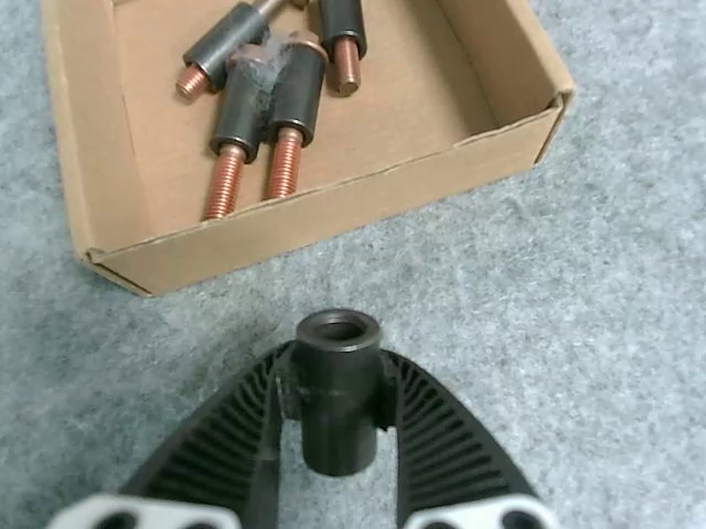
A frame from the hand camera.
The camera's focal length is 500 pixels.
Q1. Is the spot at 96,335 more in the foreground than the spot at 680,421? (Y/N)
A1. N

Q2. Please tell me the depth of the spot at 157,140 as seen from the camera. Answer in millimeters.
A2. 199 mm or so.

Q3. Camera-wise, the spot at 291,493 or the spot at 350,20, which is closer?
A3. the spot at 291,493

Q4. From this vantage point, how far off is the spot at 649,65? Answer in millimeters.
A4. 193 mm, roughly.

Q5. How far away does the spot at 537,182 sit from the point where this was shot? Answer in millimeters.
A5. 178 mm or so.

